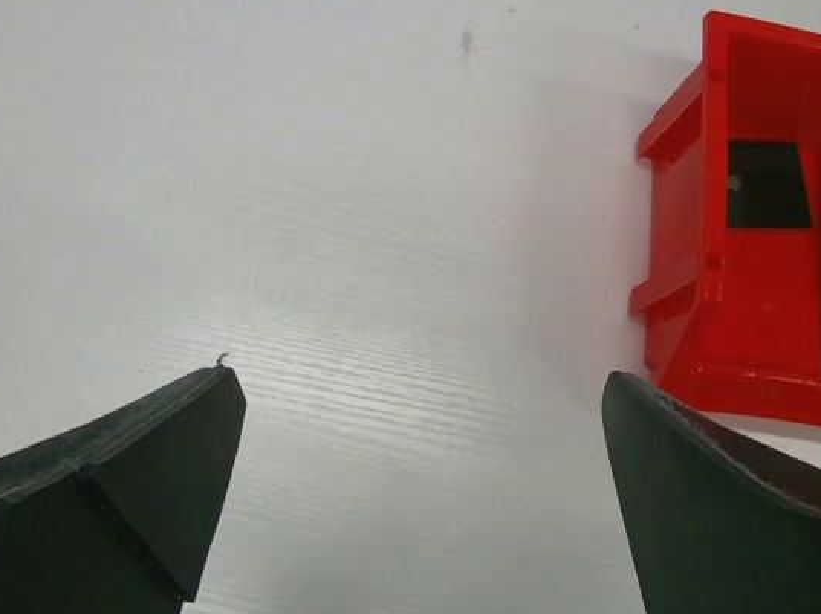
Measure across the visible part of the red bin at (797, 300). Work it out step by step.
Actual span ≈ 18.1 cm
Edge pixels: (793, 419), (809, 33)
Apparent span = √((809 - 793)² + (419 - 33)²) = 386 px
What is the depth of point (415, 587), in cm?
29.9
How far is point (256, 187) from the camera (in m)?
0.336
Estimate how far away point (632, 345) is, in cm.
33.9
